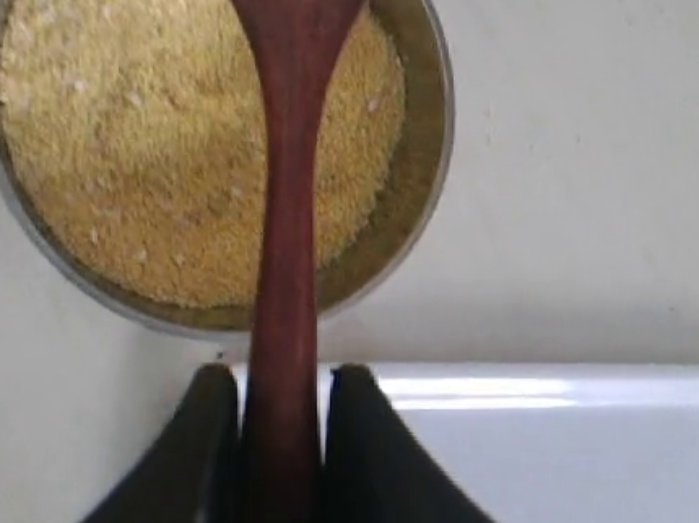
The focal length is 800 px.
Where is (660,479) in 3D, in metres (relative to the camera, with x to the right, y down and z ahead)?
(0.126, 0.089, 0.347)

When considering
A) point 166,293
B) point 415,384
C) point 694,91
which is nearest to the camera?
point 166,293

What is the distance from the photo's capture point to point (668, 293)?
353mm

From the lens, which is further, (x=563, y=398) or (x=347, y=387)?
(x=563, y=398)

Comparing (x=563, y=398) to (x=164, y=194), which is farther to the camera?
(x=563, y=398)

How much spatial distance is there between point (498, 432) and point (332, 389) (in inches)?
8.89

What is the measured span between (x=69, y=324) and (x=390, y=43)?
14.1 cm

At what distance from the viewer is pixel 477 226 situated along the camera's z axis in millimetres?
321

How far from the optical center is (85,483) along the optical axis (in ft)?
0.867

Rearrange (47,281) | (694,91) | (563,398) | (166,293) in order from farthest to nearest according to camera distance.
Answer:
(694,91), (563,398), (47,281), (166,293)

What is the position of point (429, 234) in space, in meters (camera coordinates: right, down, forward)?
(0.031, -0.010, 0.312)

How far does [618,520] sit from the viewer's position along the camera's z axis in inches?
13.36

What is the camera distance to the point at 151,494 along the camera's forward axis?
8.1 cm

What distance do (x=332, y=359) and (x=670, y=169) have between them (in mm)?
172

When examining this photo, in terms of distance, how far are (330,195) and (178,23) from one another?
71 mm

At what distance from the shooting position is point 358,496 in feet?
0.286

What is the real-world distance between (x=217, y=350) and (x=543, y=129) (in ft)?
0.527

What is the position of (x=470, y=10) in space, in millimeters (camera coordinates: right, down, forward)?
(48, -101, 321)

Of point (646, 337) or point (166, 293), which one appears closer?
point (166, 293)

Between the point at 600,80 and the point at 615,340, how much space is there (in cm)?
10.8

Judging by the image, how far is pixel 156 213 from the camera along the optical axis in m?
0.235

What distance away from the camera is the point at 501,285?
32.4 centimetres

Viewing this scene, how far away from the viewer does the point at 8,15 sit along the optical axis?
20.7 cm
